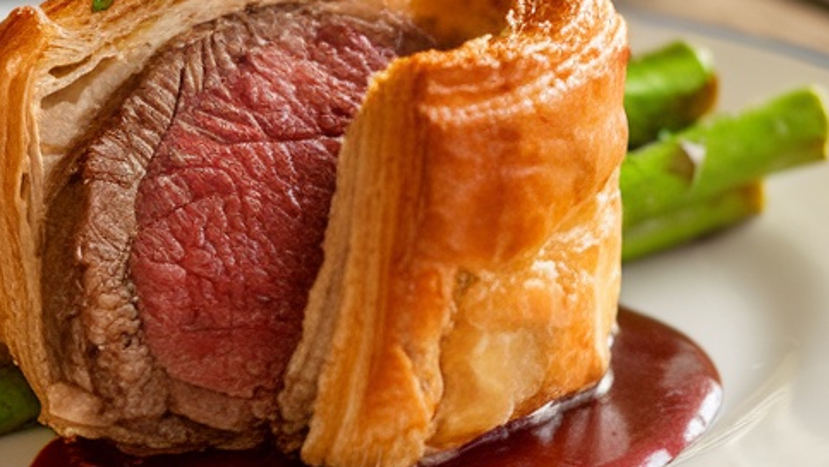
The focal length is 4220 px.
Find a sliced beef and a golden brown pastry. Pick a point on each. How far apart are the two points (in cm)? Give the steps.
Sliced beef: at (210, 217), depth ≈ 68.6 cm
Golden brown pastry: at (311, 193), depth ≈ 69.3 cm
Difference in the image plane ≈ 1.7 cm
Depth difference = 69.3 − 68.6 = 0.7 cm
Distance = √(difference in the image plane² + depth difference²) = √(1.7² + 0.7²) = 1.8 cm
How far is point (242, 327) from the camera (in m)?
0.685
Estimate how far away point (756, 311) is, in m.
0.731
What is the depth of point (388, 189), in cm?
66.5
